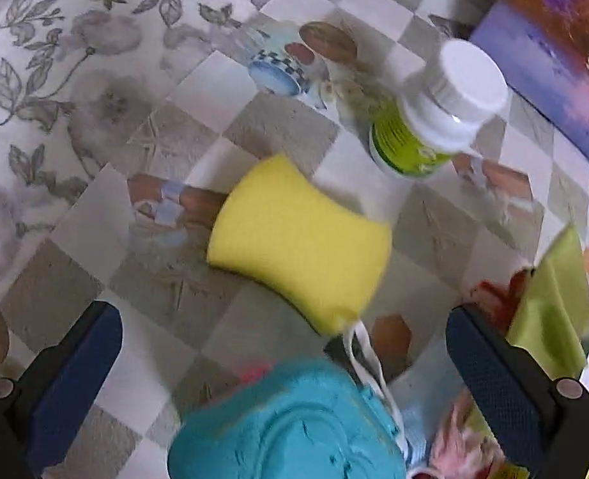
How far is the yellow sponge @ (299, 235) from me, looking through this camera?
21.7 cm.

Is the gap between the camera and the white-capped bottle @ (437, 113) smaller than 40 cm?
Yes.

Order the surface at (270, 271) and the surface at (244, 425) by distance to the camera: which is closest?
The surface at (244, 425).

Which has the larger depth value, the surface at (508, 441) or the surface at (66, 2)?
The surface at (66, 2).

